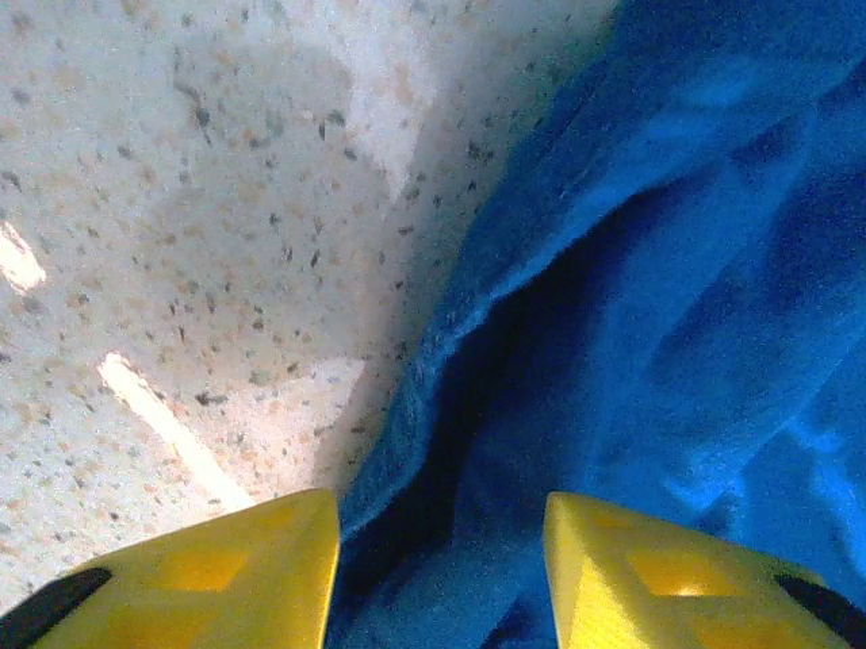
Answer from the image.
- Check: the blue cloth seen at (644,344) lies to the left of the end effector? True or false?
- false
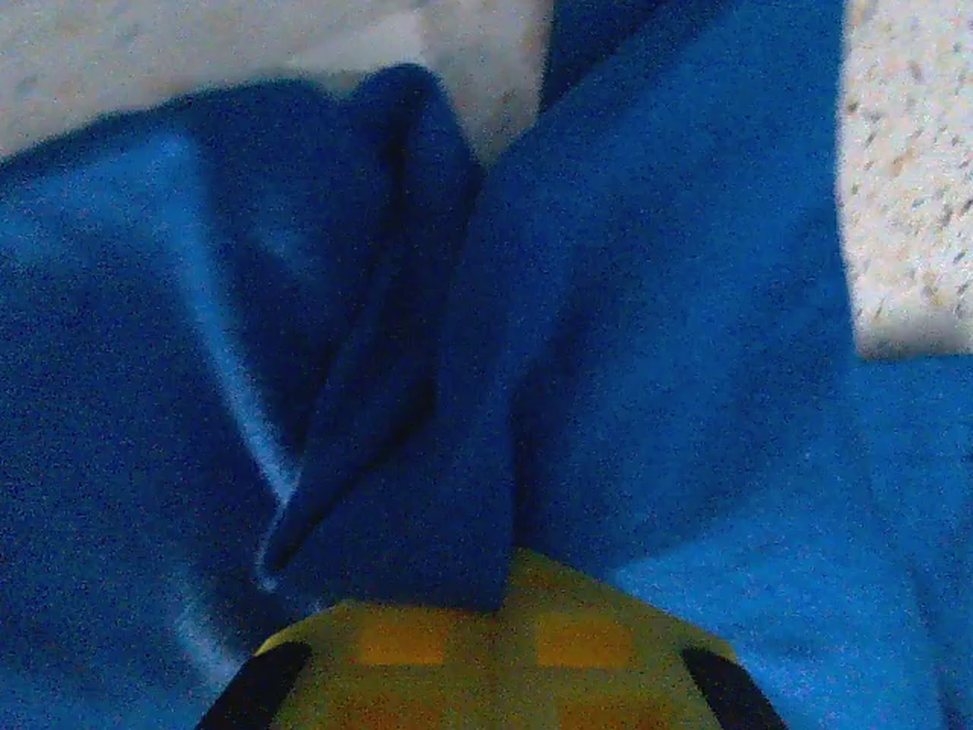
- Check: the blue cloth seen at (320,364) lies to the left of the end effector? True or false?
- true
